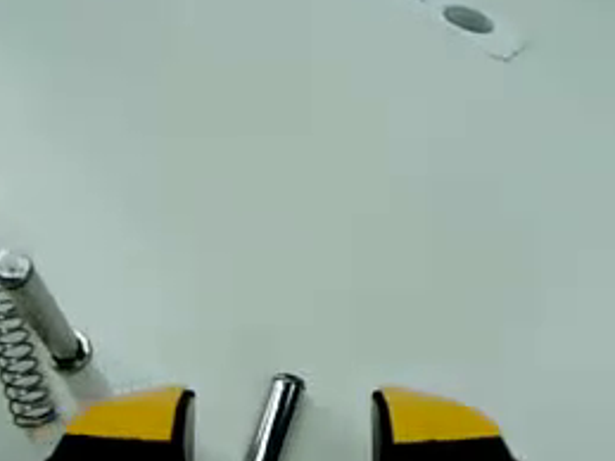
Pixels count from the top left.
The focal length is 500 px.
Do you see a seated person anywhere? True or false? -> false
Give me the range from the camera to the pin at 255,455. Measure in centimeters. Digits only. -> 14.2
